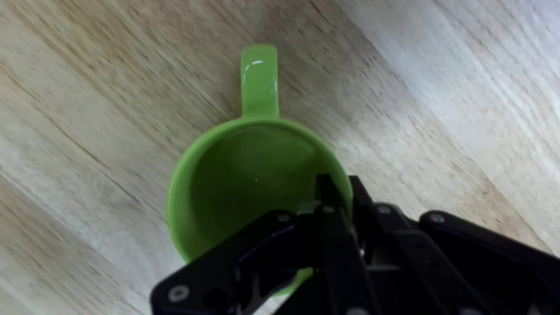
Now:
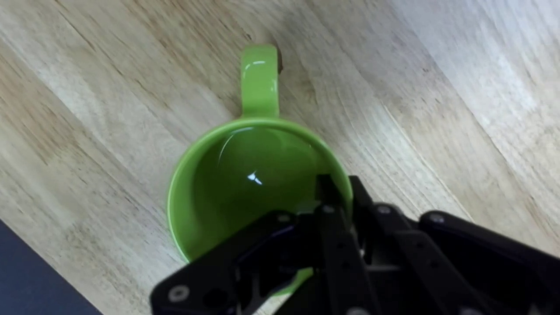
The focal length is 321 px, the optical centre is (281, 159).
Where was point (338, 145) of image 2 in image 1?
hidden
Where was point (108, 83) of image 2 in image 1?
[156, 236]
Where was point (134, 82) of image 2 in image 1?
hidden
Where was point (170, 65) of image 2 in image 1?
hidden
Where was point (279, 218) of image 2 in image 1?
on the gripper
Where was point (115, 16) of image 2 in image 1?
[162, 169]
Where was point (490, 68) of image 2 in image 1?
[547, 185]
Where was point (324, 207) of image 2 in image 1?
on the gripper
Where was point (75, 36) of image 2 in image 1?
[118, 193]
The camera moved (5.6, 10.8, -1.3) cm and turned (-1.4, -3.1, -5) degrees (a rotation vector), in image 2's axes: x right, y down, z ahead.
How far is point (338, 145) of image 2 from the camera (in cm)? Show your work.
Match in image 1: hidden, so can't triangulate
Depth by eye ≈ 27.4 cm
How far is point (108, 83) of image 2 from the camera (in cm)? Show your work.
Match in image 1: (156, 236)
Lens distortion: small
With the camera's turn undone = (156, 236) rotated by (1.4, 3.1, 5) degrees = (170, 216)
Disparity in y = 216 - 83 = 133 px
Pixels from centre = 216 - 159 = 57 px
Depth = (focal length * move down - pixels from centre * move ahead) / disparity = (321 * 10.8 - 57 * (-1.3)) / 133 = (3466.8 - (-74.1)) / 133 = 3540.9 / 133 = 26.6 cm
